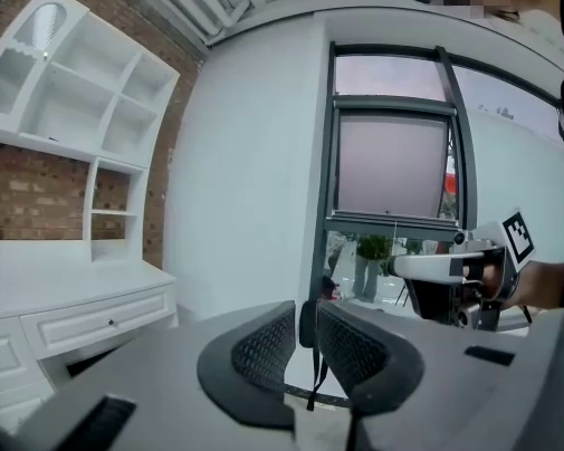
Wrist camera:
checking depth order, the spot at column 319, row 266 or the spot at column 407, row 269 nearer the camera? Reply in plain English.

The closer one is the spot at column 407, row 269.

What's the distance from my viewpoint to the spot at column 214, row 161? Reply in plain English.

It's 103 cm away.

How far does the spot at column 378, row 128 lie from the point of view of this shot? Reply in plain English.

I'd estimate 96 cm.

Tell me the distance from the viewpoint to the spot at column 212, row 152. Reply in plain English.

It's 105 cm away.

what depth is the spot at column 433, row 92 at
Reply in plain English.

It's 74 cm away.

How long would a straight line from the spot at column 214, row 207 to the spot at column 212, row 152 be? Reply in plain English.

approx 37 cm

